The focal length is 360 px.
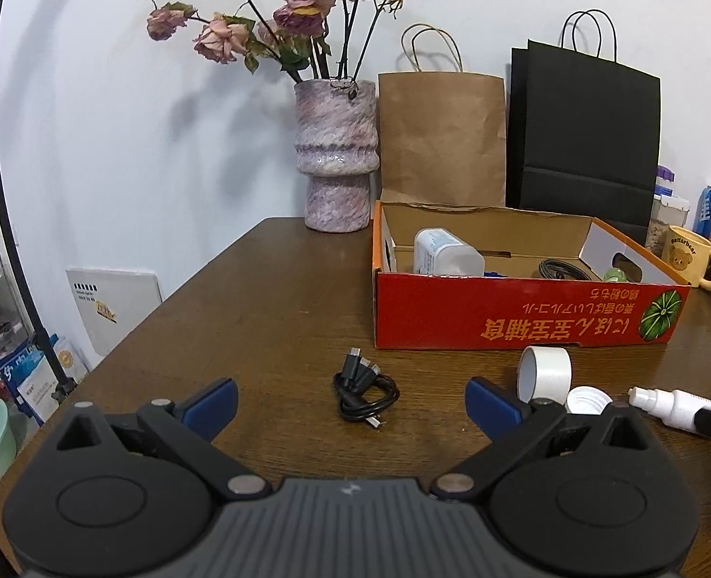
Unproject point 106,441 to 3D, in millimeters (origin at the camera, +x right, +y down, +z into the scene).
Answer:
(-58, 35, 62)

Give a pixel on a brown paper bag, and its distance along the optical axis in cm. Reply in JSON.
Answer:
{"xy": [443, 136], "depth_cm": 50.9}

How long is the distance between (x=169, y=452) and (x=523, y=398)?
22.5 centimetres

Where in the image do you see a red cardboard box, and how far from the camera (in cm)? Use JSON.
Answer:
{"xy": [522, 315], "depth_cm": 26.4}

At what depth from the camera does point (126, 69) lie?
57.3 centimetres

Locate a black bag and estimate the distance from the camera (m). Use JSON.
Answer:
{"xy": [584, 141], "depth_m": 0.424}

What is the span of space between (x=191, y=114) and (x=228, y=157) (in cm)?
13.0

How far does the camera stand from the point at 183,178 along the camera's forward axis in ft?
2.24

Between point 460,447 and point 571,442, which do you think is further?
point 460,447

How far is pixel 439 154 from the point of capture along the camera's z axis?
52.0 cm

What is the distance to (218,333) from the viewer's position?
1.029 feet

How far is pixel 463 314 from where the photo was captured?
266mm

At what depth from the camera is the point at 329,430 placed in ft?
0.71

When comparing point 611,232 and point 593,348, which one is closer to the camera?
point 593,348

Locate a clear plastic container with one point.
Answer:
(445, 253)

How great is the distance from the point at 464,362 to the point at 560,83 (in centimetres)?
43.8

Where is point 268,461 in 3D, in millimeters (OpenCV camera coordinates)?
(-52, 103, 191)

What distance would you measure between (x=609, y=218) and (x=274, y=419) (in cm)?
56.0

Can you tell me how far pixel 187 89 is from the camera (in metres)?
0.59

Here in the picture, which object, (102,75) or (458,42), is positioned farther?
(102,75)

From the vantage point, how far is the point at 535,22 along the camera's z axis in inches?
17.07

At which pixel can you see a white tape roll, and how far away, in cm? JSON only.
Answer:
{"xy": [544, 373], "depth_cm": 20.0}

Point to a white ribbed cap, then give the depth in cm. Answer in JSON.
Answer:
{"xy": [588, 401], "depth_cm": 19.9}
